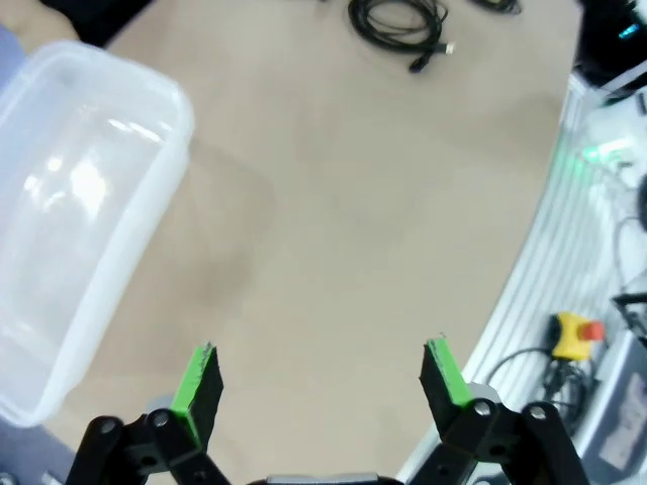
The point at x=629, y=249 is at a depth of 0.661 m.
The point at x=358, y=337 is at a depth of 0.379 m.
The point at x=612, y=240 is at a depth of 0.651 m.
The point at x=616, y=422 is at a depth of 0.506 m.
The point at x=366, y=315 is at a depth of 0.383 m.
